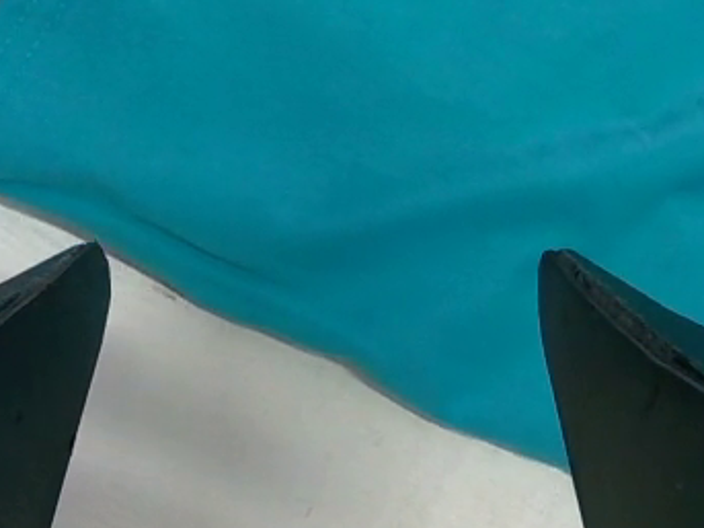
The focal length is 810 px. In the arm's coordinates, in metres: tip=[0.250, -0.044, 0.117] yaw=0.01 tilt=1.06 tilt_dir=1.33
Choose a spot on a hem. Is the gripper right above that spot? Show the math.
Hem: at (235, 264)
Going straight down, the gripper lands at: (199, 262)
Error right in the image ≈ 0.011 m
Error up in the image ≈ 0.000 m
Image right, in the arm's axes = (cos(yaw), sin(yaw)) = (cos(0.01), sin(0.01)) = (1.000, 0.010)
Image up, in the arm's axes = (-sin(yaw), cos(yaw)) = (-0.010, 1.000)
Move = error right × image right + error up × image up = 0.011 × (1.000, 0.010) + 0.000 × (-0.010, 1.000) = (0.011, 0.000) m
Target = tip + move = (0.250, -0.044) + (0.011, 0.000) = (0.261, -0.044) m
Distance to move = √(0.011² + 0.000²) = 0.011 m
Lined up (within 0.02 m)? 0.011 < 0.02, so yes
